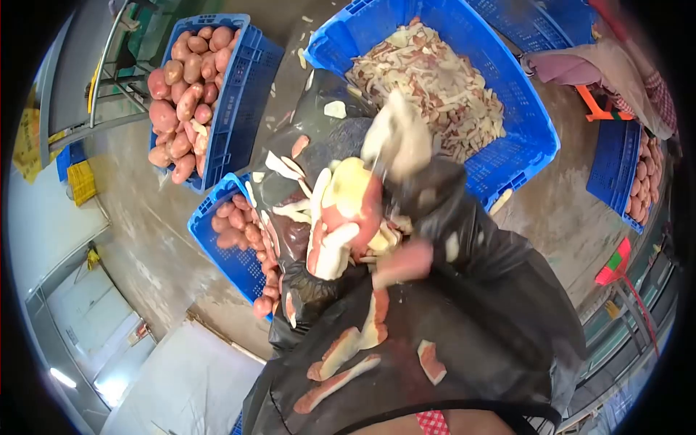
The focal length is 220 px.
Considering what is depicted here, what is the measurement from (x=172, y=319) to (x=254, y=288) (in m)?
2.356

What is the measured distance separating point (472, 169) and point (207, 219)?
0.958m

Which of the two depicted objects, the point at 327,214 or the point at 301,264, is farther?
the point at 301,264

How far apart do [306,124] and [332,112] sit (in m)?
0.044

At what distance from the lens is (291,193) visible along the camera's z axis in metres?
0.406

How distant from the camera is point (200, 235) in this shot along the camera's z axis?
28.43 inches

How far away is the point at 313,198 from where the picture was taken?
31.6cm

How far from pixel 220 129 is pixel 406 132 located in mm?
572

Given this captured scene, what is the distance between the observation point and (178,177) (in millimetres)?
553

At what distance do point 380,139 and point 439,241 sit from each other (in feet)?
0.502

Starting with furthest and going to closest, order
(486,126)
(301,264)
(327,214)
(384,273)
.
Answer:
1. (486,126)
2. (301,264)
3. (327,214)
4. (384,273)

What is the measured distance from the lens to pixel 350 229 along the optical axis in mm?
280

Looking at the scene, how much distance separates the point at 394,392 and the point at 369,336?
74 mm

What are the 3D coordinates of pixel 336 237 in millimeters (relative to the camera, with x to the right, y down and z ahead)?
(-17, 32, 288)

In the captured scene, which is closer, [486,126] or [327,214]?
[327,214]

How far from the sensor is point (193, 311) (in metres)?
1.594

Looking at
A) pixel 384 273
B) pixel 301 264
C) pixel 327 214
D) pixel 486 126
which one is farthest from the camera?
pixel 486 126

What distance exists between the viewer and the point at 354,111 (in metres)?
0.327

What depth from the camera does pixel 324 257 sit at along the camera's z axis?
0.969 ft

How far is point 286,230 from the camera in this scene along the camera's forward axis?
1.319 ft

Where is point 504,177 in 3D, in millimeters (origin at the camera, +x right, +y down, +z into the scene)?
(388, -90, 450)

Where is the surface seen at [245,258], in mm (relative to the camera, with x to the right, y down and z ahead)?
(-443, 191, 862)

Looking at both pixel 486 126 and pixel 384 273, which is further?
pixel 486 126
